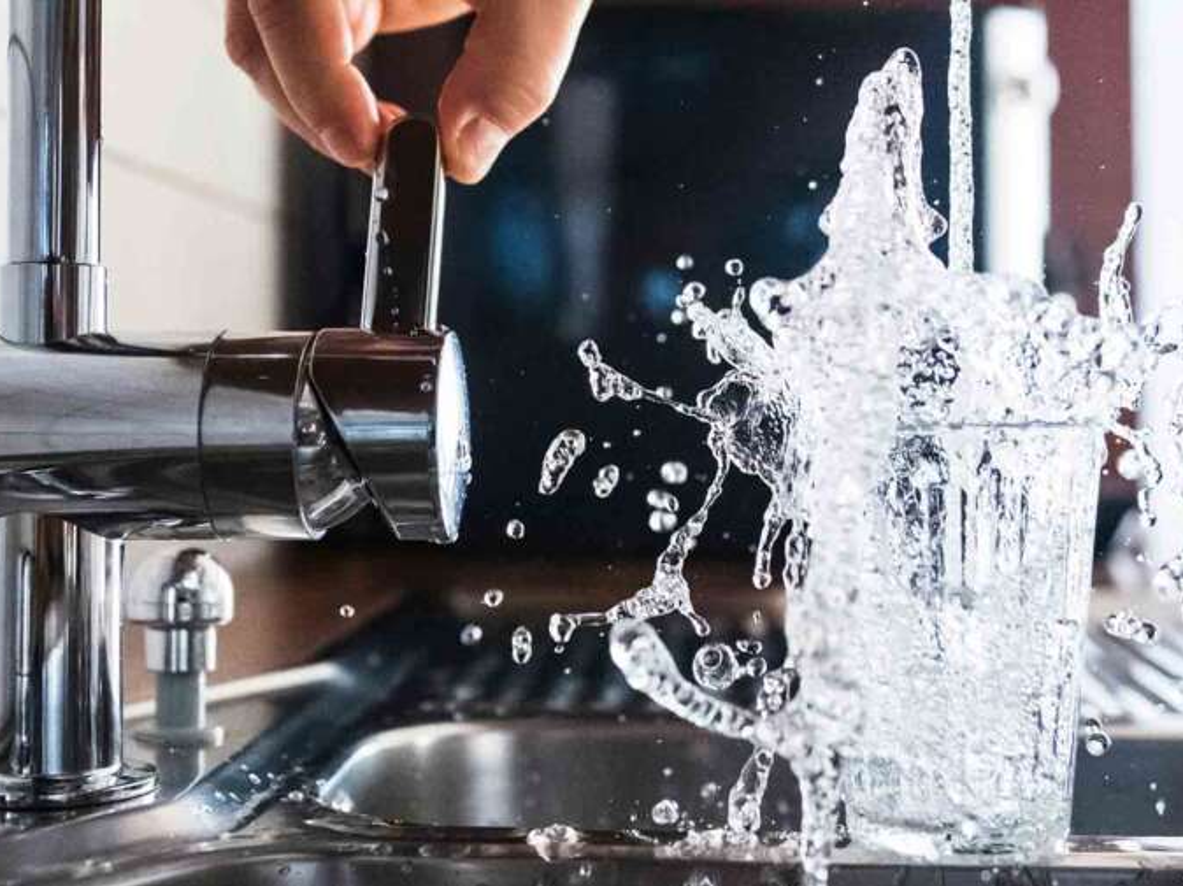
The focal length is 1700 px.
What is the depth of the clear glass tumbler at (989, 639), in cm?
59.3
